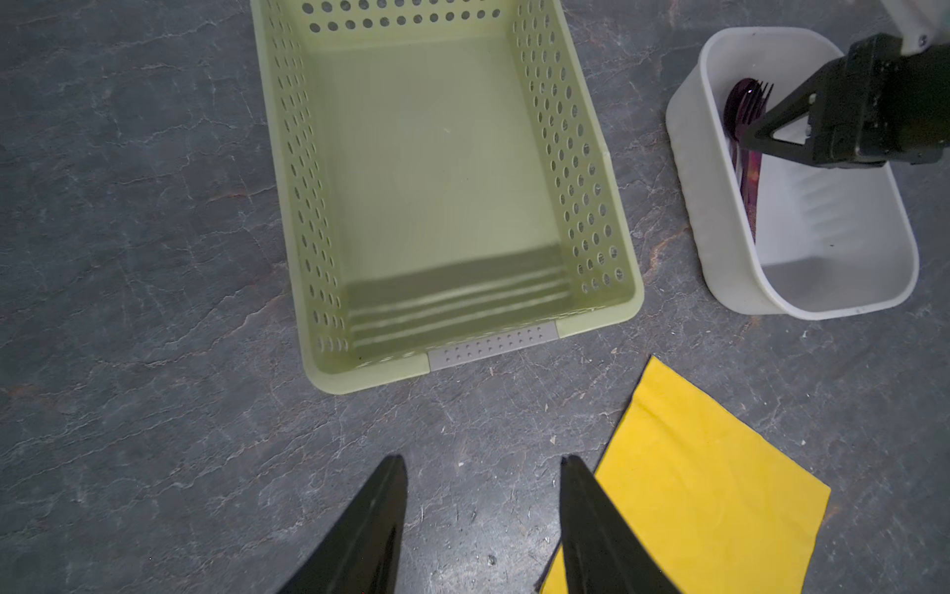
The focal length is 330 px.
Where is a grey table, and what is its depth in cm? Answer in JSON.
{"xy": [155, 257], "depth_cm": 25.5}
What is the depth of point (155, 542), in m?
0.22
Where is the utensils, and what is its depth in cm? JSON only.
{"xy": [743, 103], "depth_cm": 33.9}
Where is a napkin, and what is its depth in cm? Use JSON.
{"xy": [709, 488], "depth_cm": 28.2}
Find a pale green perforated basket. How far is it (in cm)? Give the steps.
Position in the image: (632, 288)
Edges: (279, 200), (607, 147)
Span in pixels = √((607 - 279)² + (200 - 147)²) = 332 px
True span ≈ 21.2 cm
Depth = focal length · true span / span in pixels = 330 · 21.2 / 332 = 21.1 cm
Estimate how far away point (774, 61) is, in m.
0.33
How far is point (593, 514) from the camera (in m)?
0.07
